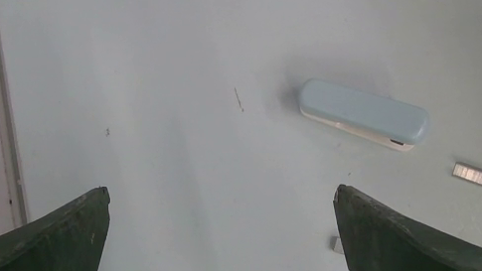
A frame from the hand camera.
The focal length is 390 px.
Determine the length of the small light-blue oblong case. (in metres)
0.105 m
